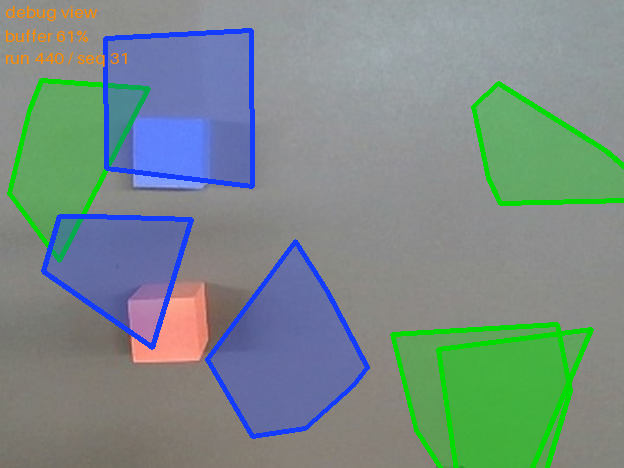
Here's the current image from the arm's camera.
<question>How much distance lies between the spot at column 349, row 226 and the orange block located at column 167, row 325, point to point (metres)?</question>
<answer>0.197 m</answer>
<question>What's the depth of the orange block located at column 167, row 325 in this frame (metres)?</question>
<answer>0.607 m</answer>
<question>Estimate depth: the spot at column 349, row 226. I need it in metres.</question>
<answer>0.655 m</answer>
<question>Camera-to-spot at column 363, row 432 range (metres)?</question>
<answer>0.694 m</answer>
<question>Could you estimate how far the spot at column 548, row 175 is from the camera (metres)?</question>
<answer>0.648 m</answer>
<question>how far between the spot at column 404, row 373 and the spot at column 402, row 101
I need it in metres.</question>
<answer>0.270 m</answer>
